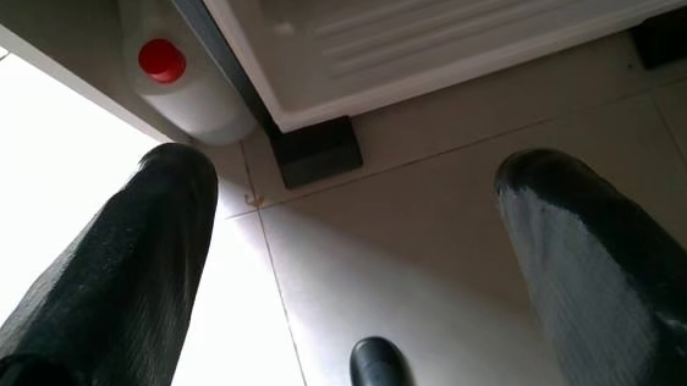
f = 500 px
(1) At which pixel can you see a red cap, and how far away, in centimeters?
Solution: [171, 69], 48 cm
